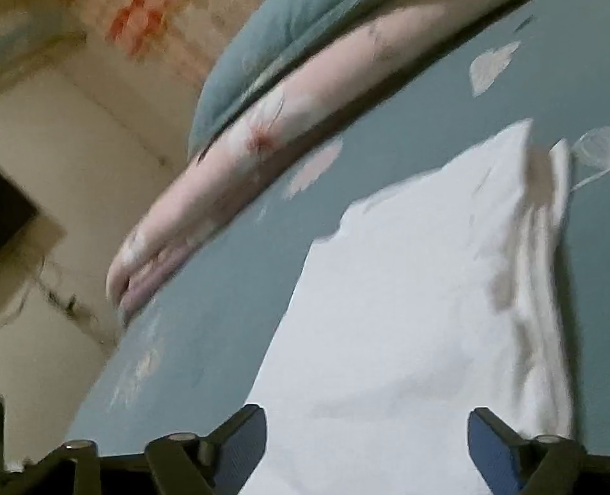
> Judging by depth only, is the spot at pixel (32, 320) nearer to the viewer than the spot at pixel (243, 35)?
no
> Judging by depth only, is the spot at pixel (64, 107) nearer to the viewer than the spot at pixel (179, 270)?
no
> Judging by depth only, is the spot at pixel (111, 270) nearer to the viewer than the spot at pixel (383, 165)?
no
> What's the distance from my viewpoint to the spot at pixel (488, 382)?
Approximately 0.5 feet.
